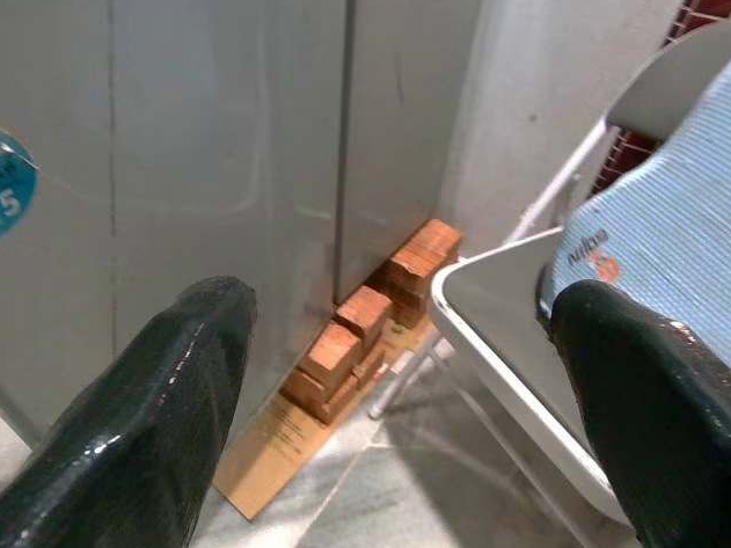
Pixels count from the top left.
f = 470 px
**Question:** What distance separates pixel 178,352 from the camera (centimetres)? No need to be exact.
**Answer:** 7 cm.

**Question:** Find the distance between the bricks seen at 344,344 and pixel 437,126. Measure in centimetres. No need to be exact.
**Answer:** 45 cm.

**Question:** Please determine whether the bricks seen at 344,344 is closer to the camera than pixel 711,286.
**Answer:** No.

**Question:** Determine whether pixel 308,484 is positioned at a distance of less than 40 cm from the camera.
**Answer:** No.

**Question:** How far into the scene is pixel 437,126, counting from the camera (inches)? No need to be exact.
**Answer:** 35 in.

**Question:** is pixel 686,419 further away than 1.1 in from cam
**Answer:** Yes.

